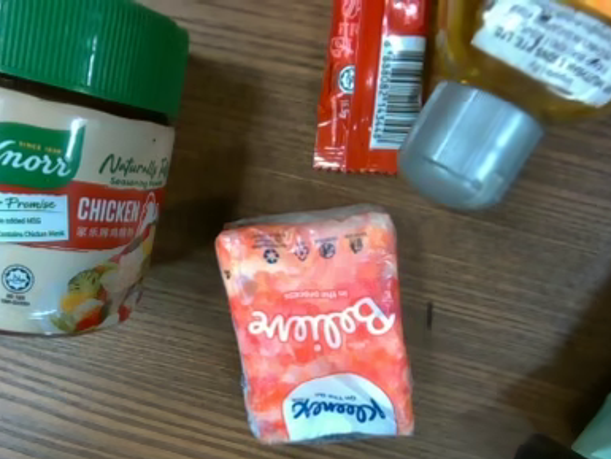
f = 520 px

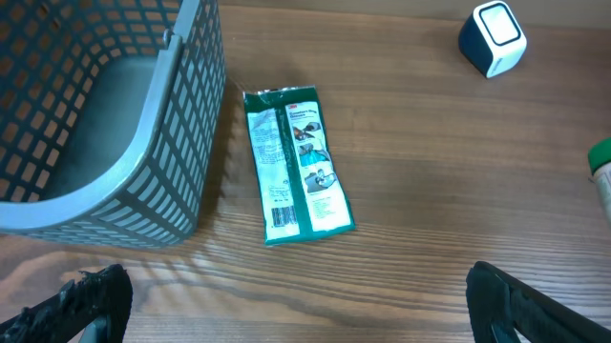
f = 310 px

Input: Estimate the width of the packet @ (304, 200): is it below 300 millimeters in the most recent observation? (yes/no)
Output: Yes
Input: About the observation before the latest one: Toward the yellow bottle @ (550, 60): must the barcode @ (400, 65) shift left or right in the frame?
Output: right
